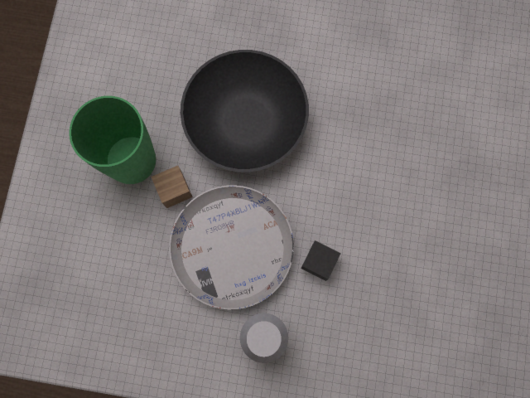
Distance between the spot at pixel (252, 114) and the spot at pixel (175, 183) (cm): 12 cm
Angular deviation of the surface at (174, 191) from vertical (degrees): 89°
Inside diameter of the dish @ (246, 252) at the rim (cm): 12 cm
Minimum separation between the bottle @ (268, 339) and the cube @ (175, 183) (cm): 14 cm
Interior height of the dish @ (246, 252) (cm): 2 cm
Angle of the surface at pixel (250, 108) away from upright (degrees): 90°
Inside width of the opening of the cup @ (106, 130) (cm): 6 cm
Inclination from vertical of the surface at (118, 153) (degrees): 90°
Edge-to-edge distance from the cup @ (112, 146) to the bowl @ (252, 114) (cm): 3 cm
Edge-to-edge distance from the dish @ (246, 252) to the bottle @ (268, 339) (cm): 1 cm
